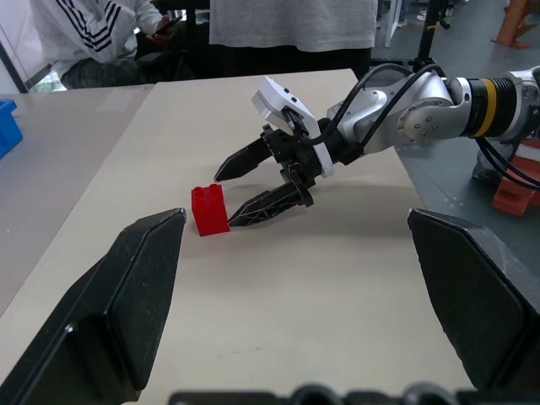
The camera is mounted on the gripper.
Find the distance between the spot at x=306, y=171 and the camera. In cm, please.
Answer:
31.7
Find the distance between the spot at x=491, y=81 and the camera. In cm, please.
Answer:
30.3
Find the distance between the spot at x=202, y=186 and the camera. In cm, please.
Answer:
39.0
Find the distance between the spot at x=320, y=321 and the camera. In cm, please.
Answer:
25.0
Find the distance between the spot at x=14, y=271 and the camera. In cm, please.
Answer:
31.5
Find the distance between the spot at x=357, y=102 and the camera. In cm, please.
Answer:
31.8
